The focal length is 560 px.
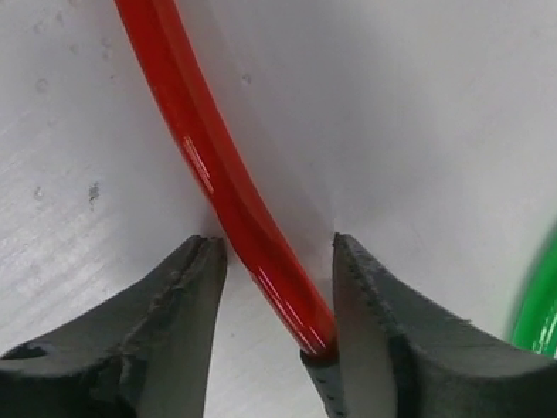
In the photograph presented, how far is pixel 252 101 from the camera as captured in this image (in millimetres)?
139

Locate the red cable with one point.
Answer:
[175,74]

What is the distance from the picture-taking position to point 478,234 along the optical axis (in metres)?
0.167

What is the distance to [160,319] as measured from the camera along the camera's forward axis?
8.8cm

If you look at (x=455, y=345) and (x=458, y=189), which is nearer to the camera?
(x=455, y=345)

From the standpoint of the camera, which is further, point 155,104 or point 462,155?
point 462,155

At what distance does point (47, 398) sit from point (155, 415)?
0.112 feet

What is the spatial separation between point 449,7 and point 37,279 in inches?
5.06

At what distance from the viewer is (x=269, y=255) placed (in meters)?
0.140

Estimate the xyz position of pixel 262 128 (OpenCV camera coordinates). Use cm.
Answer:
(-0.4, -2.1, 14.2)

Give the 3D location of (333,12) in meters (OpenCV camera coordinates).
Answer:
(0.014, -0.049, 0.135)

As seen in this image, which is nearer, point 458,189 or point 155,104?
point 155,104

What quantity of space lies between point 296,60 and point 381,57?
0.023m

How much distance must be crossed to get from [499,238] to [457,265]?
1.5 centimetres

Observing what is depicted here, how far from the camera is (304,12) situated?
0.439 ft

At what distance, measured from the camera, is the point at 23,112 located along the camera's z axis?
130 mm

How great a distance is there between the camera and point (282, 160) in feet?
0.482

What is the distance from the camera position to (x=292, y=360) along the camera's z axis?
6.73 inches
